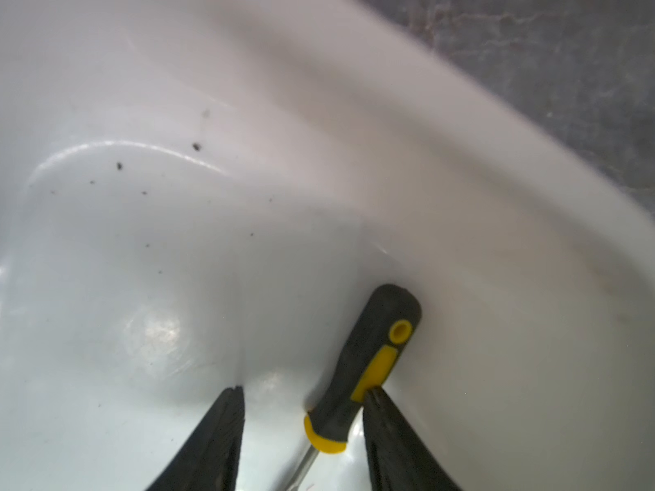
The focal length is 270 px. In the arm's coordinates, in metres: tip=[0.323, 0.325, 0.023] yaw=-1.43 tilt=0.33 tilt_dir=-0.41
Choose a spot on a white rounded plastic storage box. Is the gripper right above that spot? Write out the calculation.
White rounded plastic storage box: at (186, 169)
Where the gripper would land: (301, 384)
Offset right in the picture ~ -0.035 m
Offset up in the picture ~ 0.073 m
Picture right, in the arm's axes = (cos(yaw), sin(yaw)) = (cos(-1.43), sin(-1.43)) = (0.140, -0.990)
Picture up, in the arm's axes = (-sin(yaw), cos(yaw)) = (0.990, 0.140)
Move = offset right * picture right + offset up * picture up = -0.035 * (0.140, -0.990) + 0.073 * (0.990, 0.140) = (0.067, 0.045) m
Goal = tip + move = (0.323, 0.325) + (0.067, 0.045) = (0.390, 0.370) m
Length of the move = sqrt(0.067**2 + 0.045**2) = 0.081 m
Lined up (within 0.02 m)? 0.081 >= 0.02, so no
